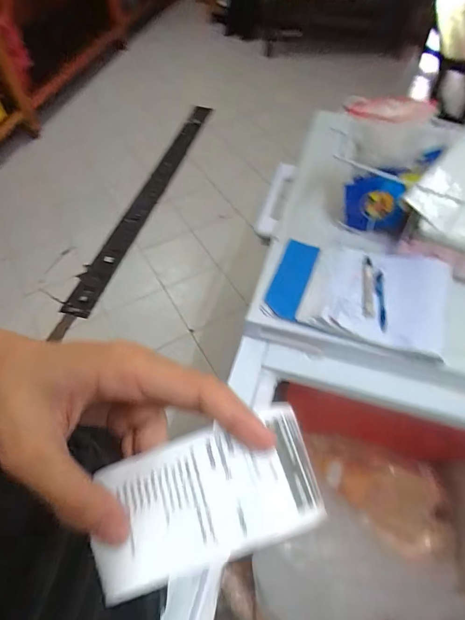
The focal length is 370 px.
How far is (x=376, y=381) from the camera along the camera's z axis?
0.707 m

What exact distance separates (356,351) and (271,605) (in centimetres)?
54.5

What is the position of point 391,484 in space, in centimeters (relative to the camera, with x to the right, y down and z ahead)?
(41.1, 45.2, 95.7)

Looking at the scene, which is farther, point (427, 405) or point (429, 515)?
point (429, 515)

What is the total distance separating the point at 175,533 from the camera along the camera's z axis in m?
0.174

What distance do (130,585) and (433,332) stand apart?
0.645 metres

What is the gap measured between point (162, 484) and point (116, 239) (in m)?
1.992

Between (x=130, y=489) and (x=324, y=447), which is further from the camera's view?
(x=324, y=447)

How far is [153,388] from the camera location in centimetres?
18.2

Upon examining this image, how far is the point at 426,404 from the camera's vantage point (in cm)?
69.2

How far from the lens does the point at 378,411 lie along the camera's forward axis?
1.120 m

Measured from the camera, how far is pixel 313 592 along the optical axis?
2.264 ft

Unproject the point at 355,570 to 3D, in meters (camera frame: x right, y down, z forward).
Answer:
(0.225, 0.476, 0.674)

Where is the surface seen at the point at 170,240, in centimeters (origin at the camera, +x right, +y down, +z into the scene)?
(-34.3, -38.5, 204.9)

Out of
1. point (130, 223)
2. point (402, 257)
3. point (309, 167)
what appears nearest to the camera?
point (402, 257)

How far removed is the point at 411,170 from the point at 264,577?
2.887 feet

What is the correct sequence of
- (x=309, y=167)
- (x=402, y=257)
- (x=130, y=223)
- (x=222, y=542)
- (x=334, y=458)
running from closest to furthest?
1. (x=222, y=542)
2. (x=402, y=257)
3. (x=309, y=167)
4. (x=334, y=458)
5. (x=130, y=223)

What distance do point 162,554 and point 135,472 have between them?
40 millimetres

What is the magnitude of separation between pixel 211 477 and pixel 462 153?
0.780 metres

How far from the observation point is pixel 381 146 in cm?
72.5

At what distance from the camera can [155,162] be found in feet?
7.200

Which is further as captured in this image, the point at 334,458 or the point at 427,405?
the point at 334,458

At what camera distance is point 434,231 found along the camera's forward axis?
68.1cm
